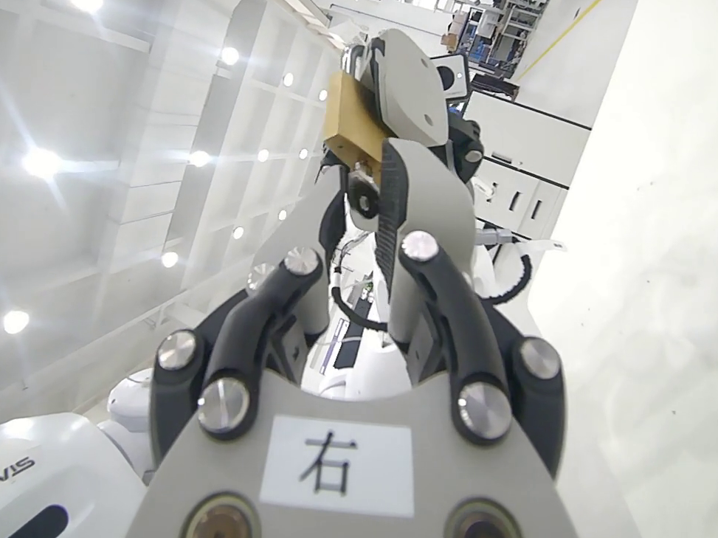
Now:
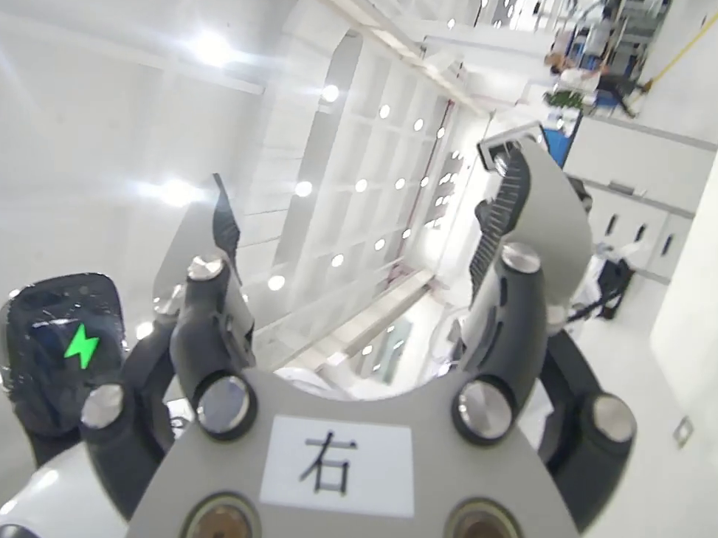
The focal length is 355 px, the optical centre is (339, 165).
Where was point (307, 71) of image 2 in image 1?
[202, 30]
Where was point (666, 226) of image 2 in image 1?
[536, 193]
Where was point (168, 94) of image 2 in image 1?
[29, 44]
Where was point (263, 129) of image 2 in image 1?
[153, 92]
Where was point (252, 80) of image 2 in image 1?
[136, 35]
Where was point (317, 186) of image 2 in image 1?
[215, 155]
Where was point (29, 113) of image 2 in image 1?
out of view
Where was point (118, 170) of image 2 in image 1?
out of view
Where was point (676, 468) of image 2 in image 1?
hidden
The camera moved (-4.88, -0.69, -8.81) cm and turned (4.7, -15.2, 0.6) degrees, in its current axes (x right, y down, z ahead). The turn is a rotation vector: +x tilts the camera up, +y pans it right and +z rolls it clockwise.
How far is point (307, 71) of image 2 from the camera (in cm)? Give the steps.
Same point in image 1: (202, 30)
Lens distortion: small
Corrected for the turn = (202, 30) rotated by (-4.7, 15.2, -0.6) degrees = (303, 70)
Parallax in x = 303 - 307 = -4 px, too small to triangulate
Estimated depth ≈ 479.8 cm
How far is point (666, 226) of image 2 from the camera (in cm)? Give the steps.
Same point in image 1: (536, 193)
Lens distortion: too large to triangulate
Estimated depth ≈ 152.9 cm
